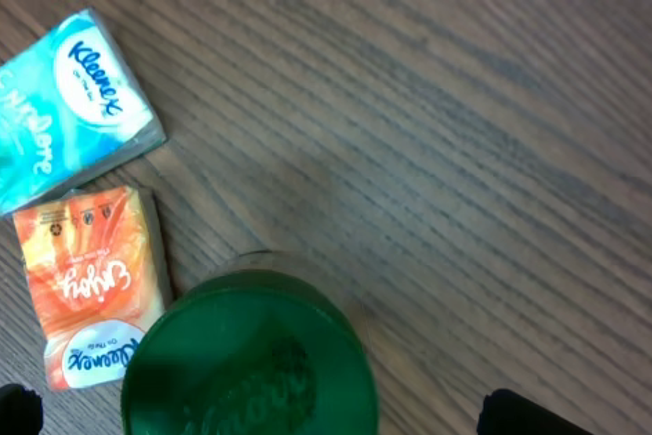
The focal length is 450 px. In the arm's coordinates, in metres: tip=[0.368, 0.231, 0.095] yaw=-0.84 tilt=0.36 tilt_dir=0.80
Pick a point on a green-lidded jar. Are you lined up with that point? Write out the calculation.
Green-lidded jar: at (252, 409)
Spot straight below the gripper: (269, 380)
Offset right in the picture ≈ -0.005 m
Offset up in the picture ≈ -0.008 m
Picture right, in the arm's axes = (cos(yaw), sin(yaw)) = (cos(-0.84), sin(-0.84)) = (0.667, -0.745)
Picture up, in the arm's axes = (-sin(yaw), cos(yaw)) = (0.745, 0.667)
Move = offset right · picture right + offset up · picture up = -0.005 · (0.667, -0.745) + (-0.008) · (0.745, 0.667) = (-0.009, -0.002) m
New position = tip + move = (0.368, 0.231) + (-0.009, -0.002) = (0.359, 0.229) m
Length of the move = √((-0.009)² + (-0.002)²) = 0.009 m
Lined up (within 0.02 m)? 0.009 < 0.02, so yes
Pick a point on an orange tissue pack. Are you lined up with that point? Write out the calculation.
Orange tissue pack: at (89, 235)
Spot straight below the gripper: (269, 380)
Offset right in the picture ≈ -0.072 m
Offset up in the picture ≈ 0.034 m
Picture right, in the arm's axes = (cos(yaw), sin(yaw)) = (cos(-0.84), sin(-0.84)) = (0.667, -0.745)
Picture up, in the arm's axes = (-sin(yaw), cos(yaw)) = (0.745, 0.667)
Move = offset right · picture right + offset up · picture up = -0.072 · (0.667, -0.745) + 0.034 · (0.745, 0.667) = (-0.023, 0.076) m
New position = tip + move = (0.368, 0.231) + (-0.023, 0.076) = (0.345, 0.307) m
Length of the move = √((-0.023)² + 0.076²) = 0.079 m
Lined up (within 0.02 m)? 0.079 ≥ 0.02, so no
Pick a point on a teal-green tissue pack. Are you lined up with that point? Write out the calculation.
Teal-green tissue pack: at (53, 119)
Spot straight below the gripper: (269, 380)
Offset right in the picture ≈ -0.084 m
Offset up in the picture ≈ 0.078 m
Picture right, in the arm's axes = (cos(yaw), sin(yaw)) = (cos(-0.84), sin(-0.84)) = (0.667, -0.745)
Picture up, in the arm's axes = (-sin(yaw), cos(yaw)) = (0.745, 0.667)
Move = offset right · picture right + offset up · picture up = -0.084 · (0.667, -0.745) + 0.078 · (0.745, 0.667) = (0.002, 0.115) m
New position = tip + move = (0.368, 0.231) + (0.002, 0.115) = (0.370, 0.346) m
Length of the move = √(0.002² + 0.115²) = 0.115 m
Lined up (within 0.02 m)? 0.115 ≥ 0.02, so no
